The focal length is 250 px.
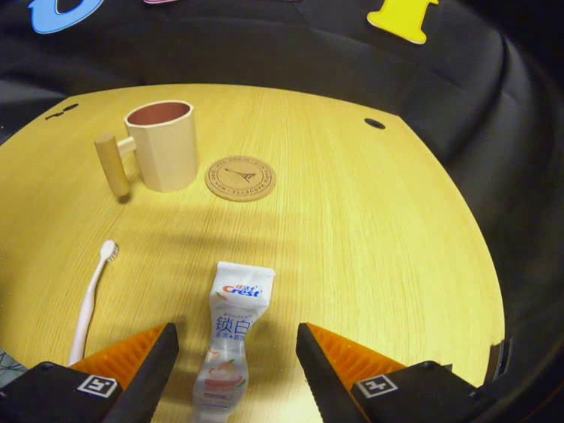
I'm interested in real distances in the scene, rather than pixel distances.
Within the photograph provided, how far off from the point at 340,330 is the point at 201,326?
0.122 m

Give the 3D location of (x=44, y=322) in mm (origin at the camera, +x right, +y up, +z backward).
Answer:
(-218, -120, -118)

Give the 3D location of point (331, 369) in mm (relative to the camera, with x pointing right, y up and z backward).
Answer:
(28, -81, -88)

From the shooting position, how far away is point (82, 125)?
360mm

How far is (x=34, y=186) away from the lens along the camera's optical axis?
0.226m

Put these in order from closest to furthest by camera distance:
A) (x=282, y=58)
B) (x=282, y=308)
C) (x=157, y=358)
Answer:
1. (x=157, y=358)
2. (x=282, y=308)
3. (x=282, y=58)

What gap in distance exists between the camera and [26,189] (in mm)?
219

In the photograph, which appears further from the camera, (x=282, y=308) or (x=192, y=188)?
(x=192, y=188)

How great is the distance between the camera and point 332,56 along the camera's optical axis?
0.465 metres

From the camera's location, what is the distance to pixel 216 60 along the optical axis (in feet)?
1.598

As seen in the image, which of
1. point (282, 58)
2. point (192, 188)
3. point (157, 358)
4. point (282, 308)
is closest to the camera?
point (157, 358)

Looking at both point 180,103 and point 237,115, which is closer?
point 180,103

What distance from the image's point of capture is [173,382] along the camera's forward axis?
126 millimetres

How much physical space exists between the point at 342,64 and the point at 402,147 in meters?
0.272

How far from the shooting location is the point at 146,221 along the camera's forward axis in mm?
227

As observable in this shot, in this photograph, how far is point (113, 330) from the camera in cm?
14.2

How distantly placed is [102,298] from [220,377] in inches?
5.34

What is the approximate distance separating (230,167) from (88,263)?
0.221 meters

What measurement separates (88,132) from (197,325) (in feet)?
1.509

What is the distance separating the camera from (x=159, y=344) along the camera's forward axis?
0.099 metres

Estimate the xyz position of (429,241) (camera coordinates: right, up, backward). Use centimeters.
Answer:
(20.9, -4.2, -28.7)

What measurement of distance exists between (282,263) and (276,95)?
505 millimetres
